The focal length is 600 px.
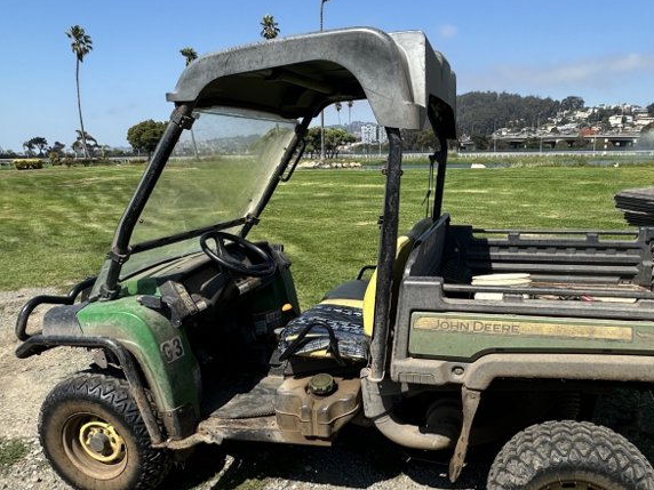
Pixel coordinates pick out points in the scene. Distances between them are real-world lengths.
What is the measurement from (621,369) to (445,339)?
2.57ft

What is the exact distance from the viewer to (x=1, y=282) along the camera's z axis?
32.2 feet

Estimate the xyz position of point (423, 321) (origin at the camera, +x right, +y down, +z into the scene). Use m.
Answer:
(0.45, 0.36, 2.77)

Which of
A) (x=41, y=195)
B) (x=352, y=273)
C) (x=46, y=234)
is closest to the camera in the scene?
(x=352, y=273)

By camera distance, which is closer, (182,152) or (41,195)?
(182,152)

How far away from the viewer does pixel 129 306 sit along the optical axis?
335 centimetres

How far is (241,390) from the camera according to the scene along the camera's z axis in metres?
3.98

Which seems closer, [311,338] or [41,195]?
[311,338]

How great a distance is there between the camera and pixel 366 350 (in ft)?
11.1

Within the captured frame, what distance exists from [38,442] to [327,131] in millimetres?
56203

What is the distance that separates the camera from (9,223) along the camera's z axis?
16967mm

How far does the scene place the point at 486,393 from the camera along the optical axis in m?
3.06

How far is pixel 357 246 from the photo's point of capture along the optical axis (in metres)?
11.9

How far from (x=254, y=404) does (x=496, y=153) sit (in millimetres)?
71758

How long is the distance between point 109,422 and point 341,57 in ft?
7.73

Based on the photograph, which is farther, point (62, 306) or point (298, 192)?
point (298, 192)

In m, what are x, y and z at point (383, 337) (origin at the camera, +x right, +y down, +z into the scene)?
(0.28, 0.45, 2.88)

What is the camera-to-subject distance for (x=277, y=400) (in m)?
3.33

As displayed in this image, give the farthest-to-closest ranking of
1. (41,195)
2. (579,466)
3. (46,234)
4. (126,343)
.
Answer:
1. (41,195)
2. (46,234)
3. (126,343)
4. (579,466)

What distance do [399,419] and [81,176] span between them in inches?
1415

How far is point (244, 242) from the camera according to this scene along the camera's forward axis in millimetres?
4359

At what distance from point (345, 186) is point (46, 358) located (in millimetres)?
21012

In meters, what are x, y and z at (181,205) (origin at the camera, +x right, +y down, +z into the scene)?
(-0.89, -0.23, 3.86)
